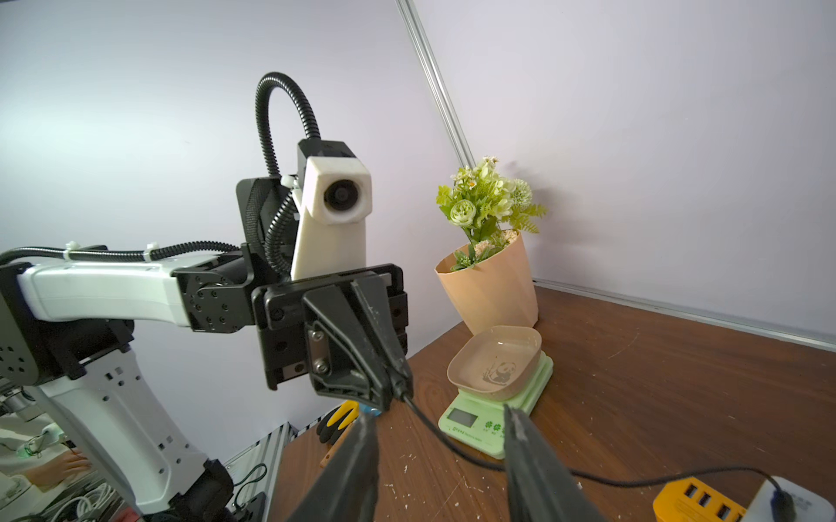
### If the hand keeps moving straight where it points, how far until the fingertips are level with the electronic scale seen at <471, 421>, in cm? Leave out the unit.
23.1

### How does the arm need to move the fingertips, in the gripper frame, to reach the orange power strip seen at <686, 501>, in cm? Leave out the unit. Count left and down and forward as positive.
(-20.9, 18.6, 7.3)

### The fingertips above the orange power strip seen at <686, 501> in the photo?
yes

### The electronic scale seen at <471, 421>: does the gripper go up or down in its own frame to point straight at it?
down

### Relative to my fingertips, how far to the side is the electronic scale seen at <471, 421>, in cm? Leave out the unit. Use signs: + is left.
-5.6

